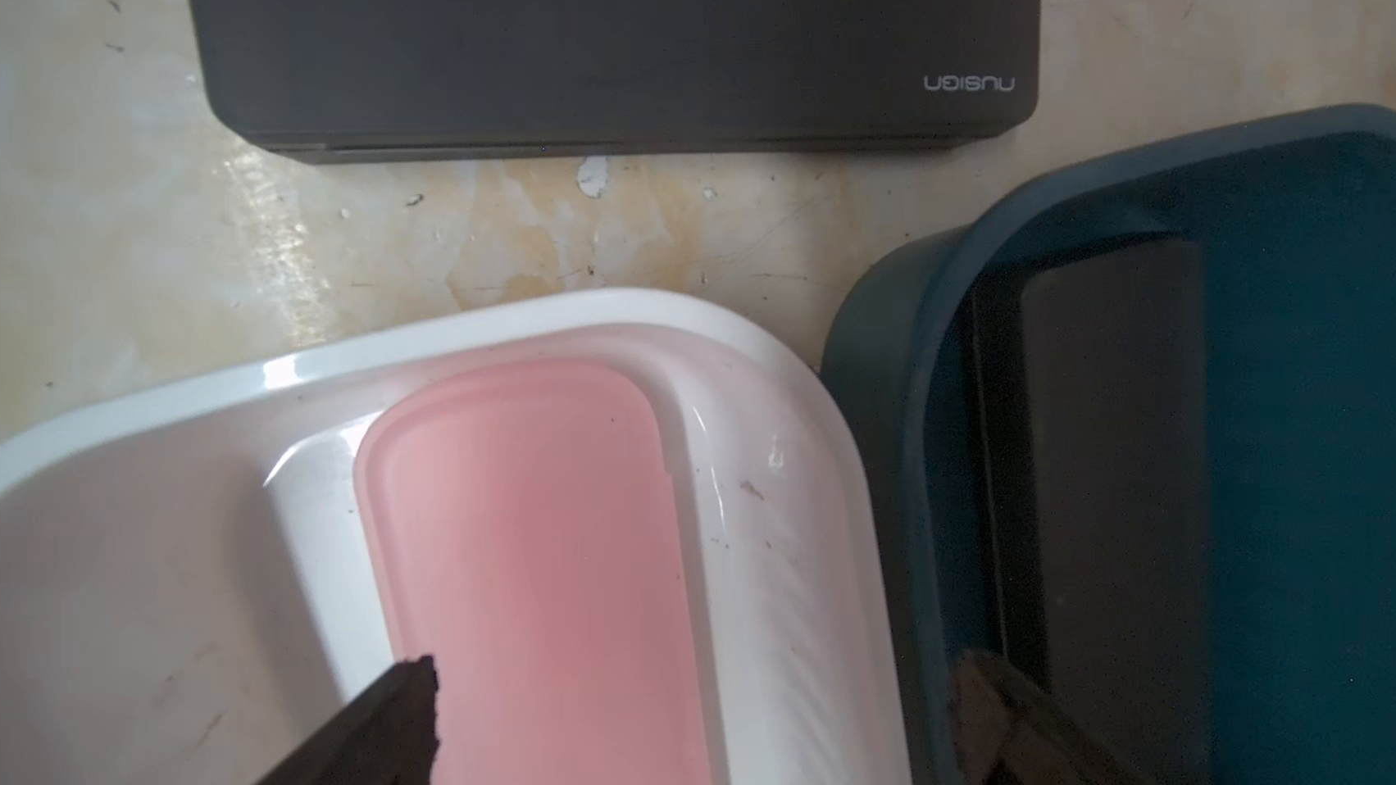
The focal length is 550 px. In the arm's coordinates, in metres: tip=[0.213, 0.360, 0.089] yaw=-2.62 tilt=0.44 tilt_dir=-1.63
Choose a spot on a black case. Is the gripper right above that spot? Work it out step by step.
Black case: at (1114, 460)
Spot straight below the gripper: (639, 570)
Error right in the image ≈ 0.144 m
Error up in the image ≈ 0.023 m
Image right, in the arm's axes = (cos(yaw), sin(yaw)) = (cos(-2.62), sin(-2.62)) = (-0.867, -0.498)
Image up, in the arm's axes = (-sin(yaw), cos(yaw)) = (0.498, -0.867)
Move = error right × image right + error up × image up = 0.144 × (-0.867, -0.498) + 0.023 × (0.498, -0.867) = (-0.113, -0.092) m
New position = tip + move = (0.213, 0.360) + (-0.113, -0.092) = (0.100, 0.268) m
Length of the move = √((-0.113)² + (-0.092)²) = 0.146 m
Lined up (within 0.02 m)? 0.146 ≥ 0.02, so no
